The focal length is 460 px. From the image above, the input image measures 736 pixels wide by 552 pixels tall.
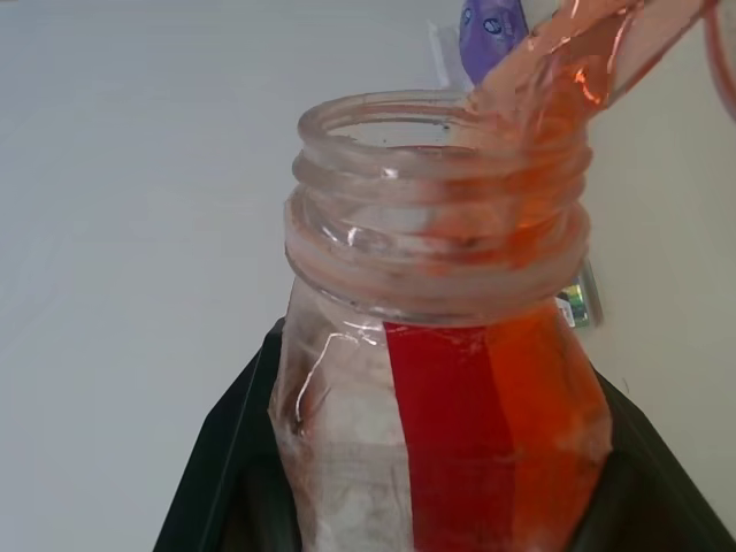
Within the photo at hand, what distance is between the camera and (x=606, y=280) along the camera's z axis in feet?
1.374

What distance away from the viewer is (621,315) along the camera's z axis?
1.363 ft

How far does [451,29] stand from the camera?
1.954 feet

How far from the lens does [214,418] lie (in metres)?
0.071

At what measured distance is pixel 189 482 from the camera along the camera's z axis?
6.3 cm

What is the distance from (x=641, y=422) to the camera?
0.253 feet
